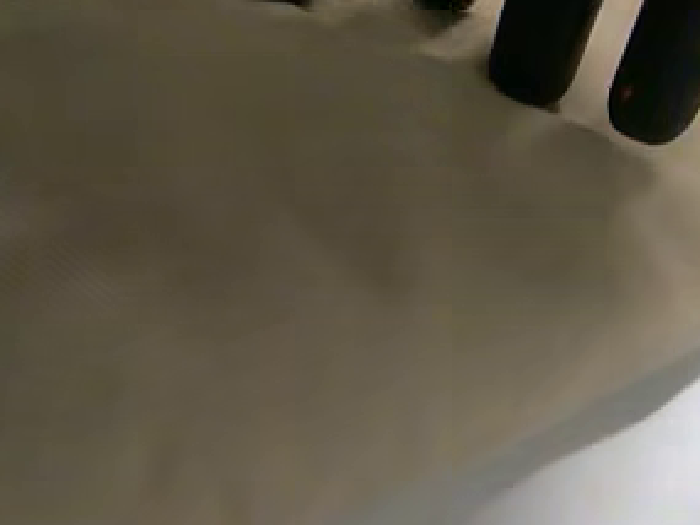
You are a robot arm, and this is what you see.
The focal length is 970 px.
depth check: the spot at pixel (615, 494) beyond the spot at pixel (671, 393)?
No
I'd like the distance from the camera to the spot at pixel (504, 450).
6.0 inches
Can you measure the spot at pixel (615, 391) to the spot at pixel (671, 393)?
0.5 inches
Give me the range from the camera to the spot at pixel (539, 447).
6.3 inches
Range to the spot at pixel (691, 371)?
7.6 inches
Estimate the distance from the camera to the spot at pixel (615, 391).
7.1 inches
